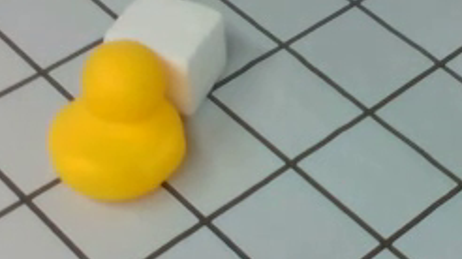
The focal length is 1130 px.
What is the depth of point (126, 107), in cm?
38.4
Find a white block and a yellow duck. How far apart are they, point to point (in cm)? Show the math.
White block: at (181, 29), depth ≈ 41.6 cm
Yellow duck: at (117, 141), depth ≈ 38.5 cm
Gap in the image plane ≈ 4.6 cm
Depth gap = 41.6 - 38.5 = 3.1 cm
Distance = sqrt(gap in the image plane^2 + depth gap^2) = sqrt(4.6^2 + 3.1^2) = 5.5 cm
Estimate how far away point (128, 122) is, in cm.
38.7
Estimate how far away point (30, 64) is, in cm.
44.5
